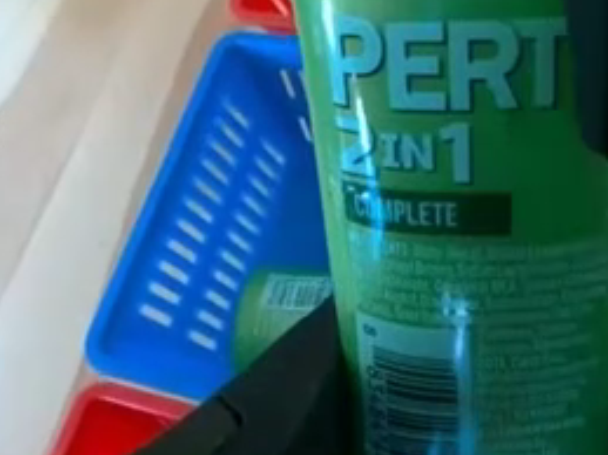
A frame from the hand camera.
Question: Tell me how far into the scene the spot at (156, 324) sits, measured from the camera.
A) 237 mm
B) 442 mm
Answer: A) 237 mm

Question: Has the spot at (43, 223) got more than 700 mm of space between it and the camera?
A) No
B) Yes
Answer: A) No

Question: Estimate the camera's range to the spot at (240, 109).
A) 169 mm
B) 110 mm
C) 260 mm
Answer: C) 260 mm

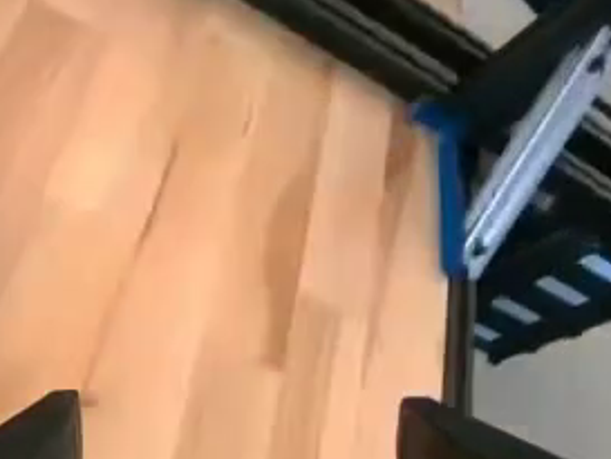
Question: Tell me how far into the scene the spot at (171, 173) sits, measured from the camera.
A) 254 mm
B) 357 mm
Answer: B) 357 mm

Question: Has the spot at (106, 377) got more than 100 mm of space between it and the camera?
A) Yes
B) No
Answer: A) Yes

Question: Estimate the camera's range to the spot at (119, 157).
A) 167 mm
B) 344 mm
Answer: B) 344 mm

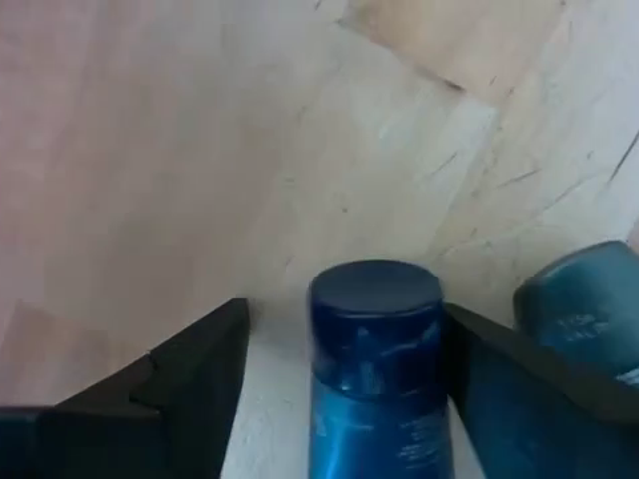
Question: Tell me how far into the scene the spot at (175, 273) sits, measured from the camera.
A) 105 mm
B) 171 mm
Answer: A) 105 mm

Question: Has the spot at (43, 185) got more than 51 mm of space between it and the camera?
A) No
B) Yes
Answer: B) Yes

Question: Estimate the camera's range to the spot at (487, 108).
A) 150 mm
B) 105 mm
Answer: B) 105 mm

